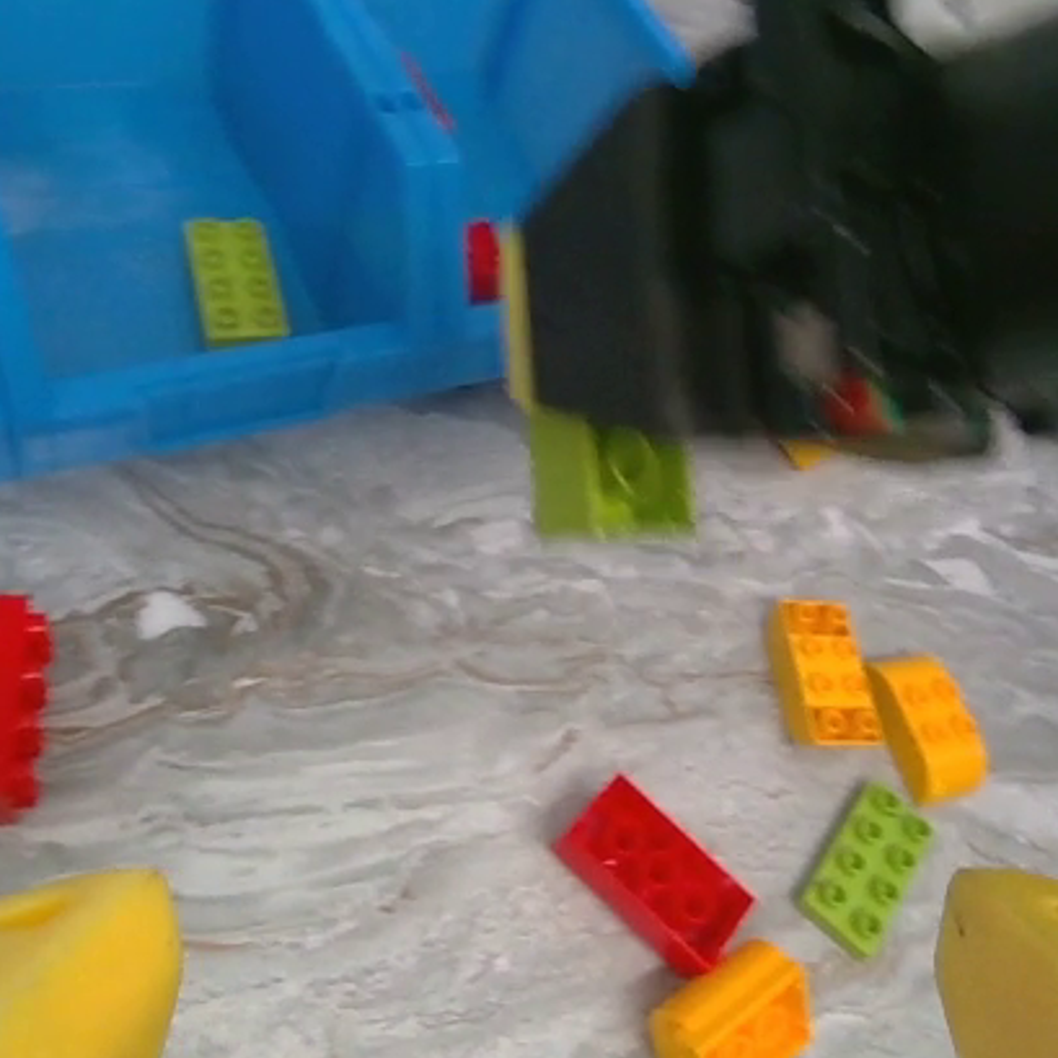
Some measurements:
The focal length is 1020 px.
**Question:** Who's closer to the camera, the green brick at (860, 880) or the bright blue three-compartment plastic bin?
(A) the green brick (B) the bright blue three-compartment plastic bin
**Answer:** A

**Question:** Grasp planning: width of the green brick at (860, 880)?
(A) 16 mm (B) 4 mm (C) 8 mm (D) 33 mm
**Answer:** D

